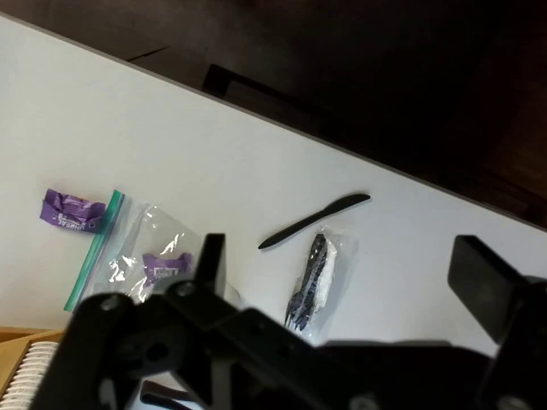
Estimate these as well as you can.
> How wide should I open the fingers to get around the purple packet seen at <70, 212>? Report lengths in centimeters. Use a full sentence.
The purple packet seen at <70, 212> is roughly 4.1 cm across.
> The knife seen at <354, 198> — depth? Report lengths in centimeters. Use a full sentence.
Along the camera's viewing axis, the knife seen at <354, 198> is 54.9 cm out.
